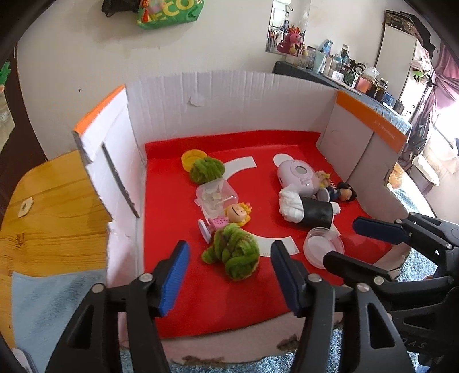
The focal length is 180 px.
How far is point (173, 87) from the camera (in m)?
0.152
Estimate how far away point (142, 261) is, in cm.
13.1
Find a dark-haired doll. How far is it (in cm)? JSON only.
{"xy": [343, 192], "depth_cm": 17.8}
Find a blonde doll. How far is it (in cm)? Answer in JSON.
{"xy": [238, 214], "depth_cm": 14.9}
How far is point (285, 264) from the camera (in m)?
0.090
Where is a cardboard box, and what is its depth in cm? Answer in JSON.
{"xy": [235, 97], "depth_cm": 18.2}
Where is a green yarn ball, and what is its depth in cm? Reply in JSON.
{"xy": [234, 254], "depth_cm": 11.8}
